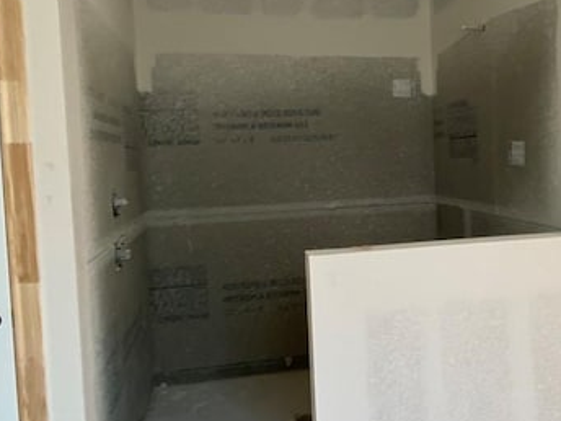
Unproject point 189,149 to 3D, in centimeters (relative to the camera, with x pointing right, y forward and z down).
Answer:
(-58, 394, -41)

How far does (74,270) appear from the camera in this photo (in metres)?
2.16

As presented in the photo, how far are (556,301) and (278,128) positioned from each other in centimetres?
223

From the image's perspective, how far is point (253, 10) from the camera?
3.88m

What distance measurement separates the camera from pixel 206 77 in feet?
12.8

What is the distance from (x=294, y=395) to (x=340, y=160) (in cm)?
157

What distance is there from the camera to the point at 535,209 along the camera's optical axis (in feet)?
8.91

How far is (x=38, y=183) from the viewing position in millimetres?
2126

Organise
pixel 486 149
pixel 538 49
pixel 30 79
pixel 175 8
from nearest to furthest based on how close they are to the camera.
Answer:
pixel 30 79
pixel 538 49
pixel 486 149
pixel 175 8

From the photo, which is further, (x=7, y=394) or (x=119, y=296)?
(x=119, y=296)

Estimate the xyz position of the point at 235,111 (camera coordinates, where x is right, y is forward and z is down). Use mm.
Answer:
(-287, 3943, -663)

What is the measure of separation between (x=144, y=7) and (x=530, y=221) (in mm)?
2709

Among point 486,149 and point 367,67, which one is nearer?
point 486,149

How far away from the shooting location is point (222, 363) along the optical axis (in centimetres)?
412

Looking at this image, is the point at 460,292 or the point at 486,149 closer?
the point at 460,292

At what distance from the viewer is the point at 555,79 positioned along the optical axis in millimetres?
2483

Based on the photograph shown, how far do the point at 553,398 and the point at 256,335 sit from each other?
219cm

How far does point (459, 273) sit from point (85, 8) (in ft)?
6.11

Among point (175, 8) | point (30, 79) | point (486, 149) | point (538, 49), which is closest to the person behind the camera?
point (30, 79)

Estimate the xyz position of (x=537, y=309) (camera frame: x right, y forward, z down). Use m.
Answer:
(1.06, 2.32, 0.41)

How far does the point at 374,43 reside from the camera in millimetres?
3981

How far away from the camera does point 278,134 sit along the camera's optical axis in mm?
3984

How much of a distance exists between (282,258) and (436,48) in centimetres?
181
